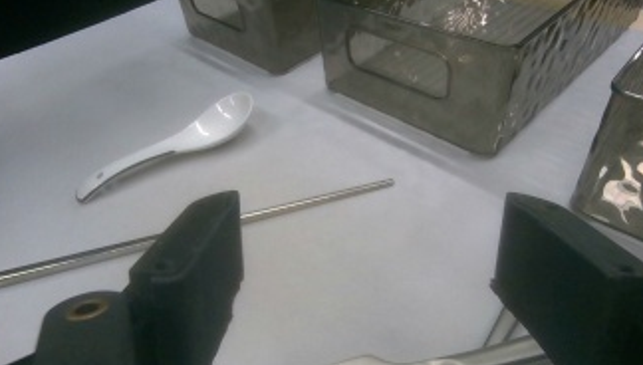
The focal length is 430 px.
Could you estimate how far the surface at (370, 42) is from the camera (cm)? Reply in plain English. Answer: It's 28.7 cm away.
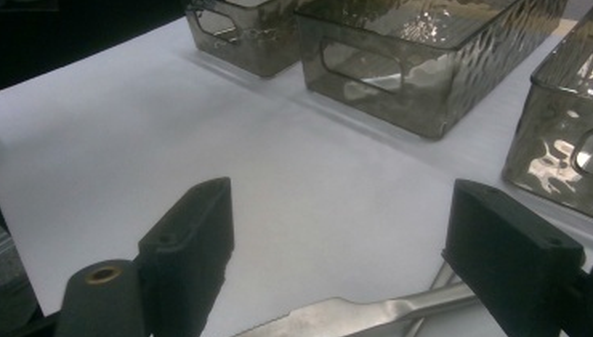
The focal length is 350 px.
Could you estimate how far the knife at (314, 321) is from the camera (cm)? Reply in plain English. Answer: It's 16.4 cm away.
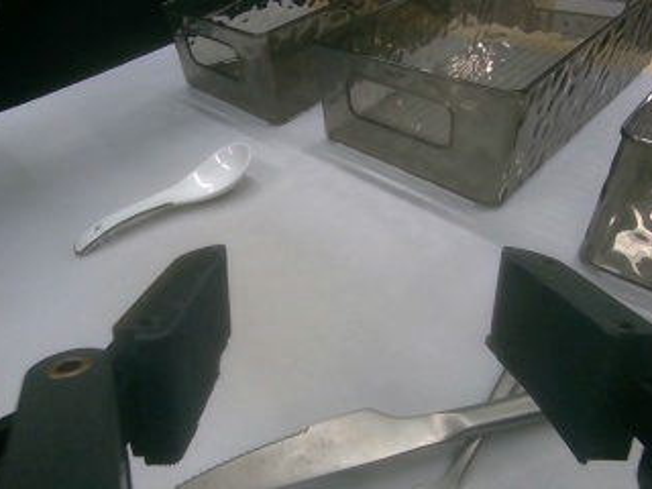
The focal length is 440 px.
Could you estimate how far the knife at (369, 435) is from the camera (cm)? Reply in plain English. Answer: It's 16.5 cm away.
